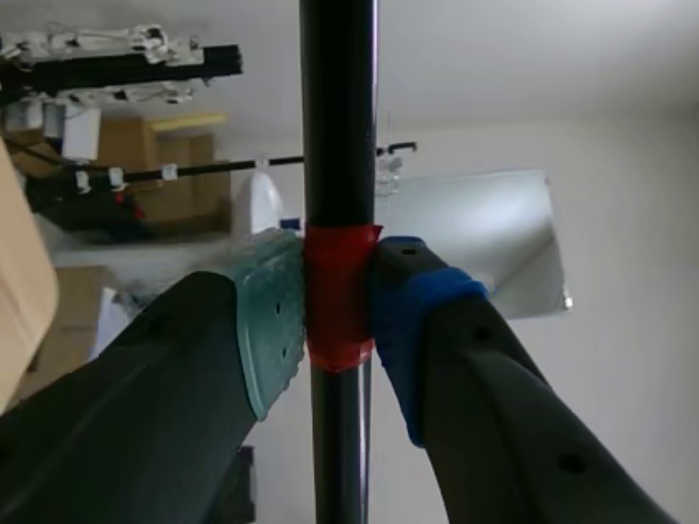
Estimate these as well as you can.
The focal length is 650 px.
**depth from camera for the spot at pixel (443, 63)
Round it.**
8 ft.

**Between the spot at pixel (564, 299) and the spot at pixel (324, 43), which is at greater depth?**
The spot at pixel (564, 299).

**How far off is the spot at pixel (625, 299) from the spot at pixel (568, 5)? Round it.**
4 ft.

**How far away does the spot at pixel (602, 117) sit from the point where this was shot? Round it.**
9 ft.

**is the spot at pixel (689, 437) closer than 4 ft to the camera
(Y/N)**
N.

**Find the depth of the spot at pixel (568, 5). Round it.**
7 ft.

**What's the 3D distance the spot at pixel (324, 43) to the spot at pixel (564, 299)? Round it.**
9 ft.

**Distance of the spot at pixel (625, 299) from the lens? Round it.**
9 ft.

